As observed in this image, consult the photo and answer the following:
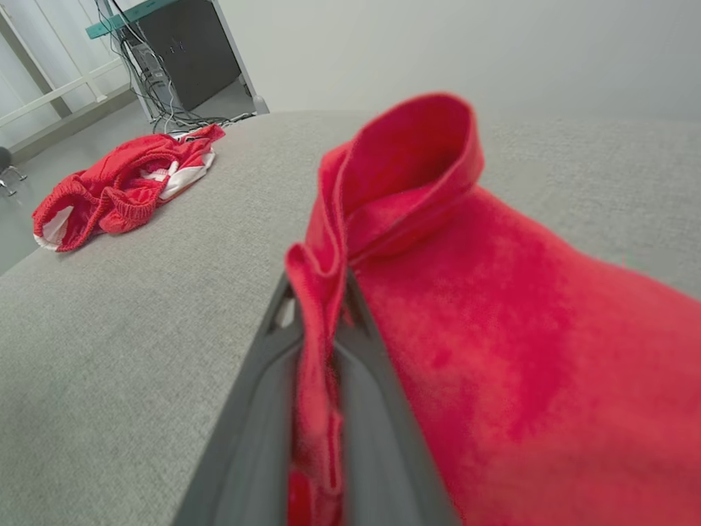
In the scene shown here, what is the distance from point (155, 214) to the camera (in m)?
0.373

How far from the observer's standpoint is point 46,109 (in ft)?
8.415

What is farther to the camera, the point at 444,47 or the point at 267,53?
the point at 267,53

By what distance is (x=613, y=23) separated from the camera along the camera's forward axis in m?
0.479

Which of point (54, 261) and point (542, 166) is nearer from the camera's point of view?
point (542, 166)

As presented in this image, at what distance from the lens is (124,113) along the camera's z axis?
2634 mm

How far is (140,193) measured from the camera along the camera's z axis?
0.377 metres

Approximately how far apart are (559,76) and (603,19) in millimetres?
81

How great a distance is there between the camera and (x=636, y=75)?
498mm

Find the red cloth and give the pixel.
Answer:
[543, 358]

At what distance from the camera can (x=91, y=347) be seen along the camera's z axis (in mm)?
254

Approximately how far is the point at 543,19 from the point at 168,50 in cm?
178.3

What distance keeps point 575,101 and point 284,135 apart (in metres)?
0.393

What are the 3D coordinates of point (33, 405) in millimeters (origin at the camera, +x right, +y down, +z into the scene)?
(-192, 86, 235)

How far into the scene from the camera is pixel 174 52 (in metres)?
1.805

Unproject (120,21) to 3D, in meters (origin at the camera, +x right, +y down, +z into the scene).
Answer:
(-0.968, -1.018, 1.621)

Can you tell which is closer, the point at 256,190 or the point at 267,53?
the point at 256,190

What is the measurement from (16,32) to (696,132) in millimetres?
3309
